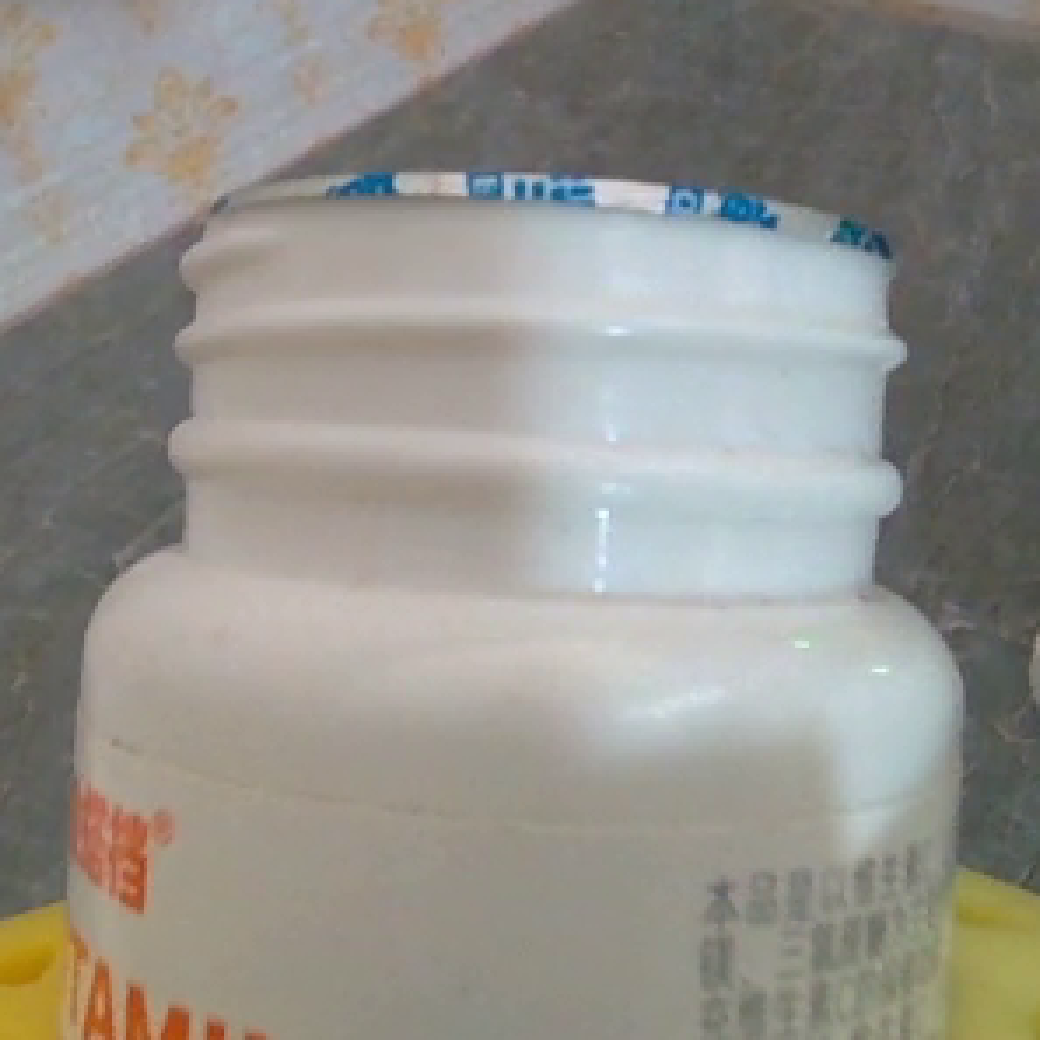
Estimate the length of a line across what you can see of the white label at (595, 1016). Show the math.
Physical size ≈ 4.0 cm
Edges: (67, 1004), (942, 1025)
Apparent size = √((942 - 67)² + (1025 - 1004)²) = 875 px
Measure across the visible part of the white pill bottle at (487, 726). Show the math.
Physical size ≈ 4.1 cm
Edges: (83, 709), (958, 747)
Apparent size = √((958 - 83)² + (747 - 709)²) = 876 px
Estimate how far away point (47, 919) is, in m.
0.083
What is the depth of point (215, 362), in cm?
6.5
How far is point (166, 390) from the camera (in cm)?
50.4
